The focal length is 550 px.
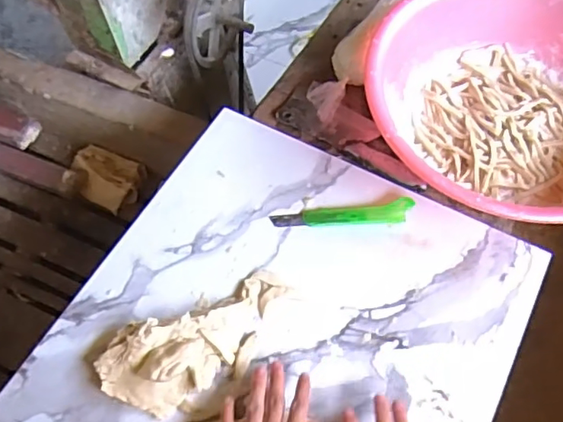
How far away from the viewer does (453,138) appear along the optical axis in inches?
30.54

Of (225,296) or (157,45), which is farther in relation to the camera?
(157,45)

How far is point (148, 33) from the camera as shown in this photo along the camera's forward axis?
3.624ft

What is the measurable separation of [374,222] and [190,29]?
0.557 meters

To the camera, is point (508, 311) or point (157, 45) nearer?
point (508, 311)

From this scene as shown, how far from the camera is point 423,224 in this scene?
70.1 centimetres

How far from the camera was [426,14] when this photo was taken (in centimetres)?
76.4

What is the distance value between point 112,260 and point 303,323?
25.1 cm

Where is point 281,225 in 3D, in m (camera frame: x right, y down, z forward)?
(0.000, 0.019, 0.724)

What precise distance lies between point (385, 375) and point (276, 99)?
1.437ft

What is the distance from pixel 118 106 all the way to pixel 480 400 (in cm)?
86.6

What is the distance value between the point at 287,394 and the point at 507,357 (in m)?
0.258

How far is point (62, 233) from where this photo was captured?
1.189m

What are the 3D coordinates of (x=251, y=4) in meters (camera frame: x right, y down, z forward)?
(-0.114, -0.805, 2.198)

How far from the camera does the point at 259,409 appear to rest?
57.3 cm

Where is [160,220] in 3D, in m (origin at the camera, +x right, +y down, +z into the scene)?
(-0.154, 0.012, 0.733)

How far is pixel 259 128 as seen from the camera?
798mm

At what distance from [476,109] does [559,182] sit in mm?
159

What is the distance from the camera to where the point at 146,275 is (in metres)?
0.706

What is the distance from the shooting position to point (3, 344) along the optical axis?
1.089 m

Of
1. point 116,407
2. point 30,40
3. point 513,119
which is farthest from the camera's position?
point 30,40

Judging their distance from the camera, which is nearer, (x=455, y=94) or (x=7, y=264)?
(x=455, y=94)

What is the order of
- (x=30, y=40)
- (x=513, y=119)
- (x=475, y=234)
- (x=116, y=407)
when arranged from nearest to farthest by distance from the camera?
1. (x=116, y=407)
2. (x=475, y=234)
3. (x=513, y=119)
4. (x=30, y=40)
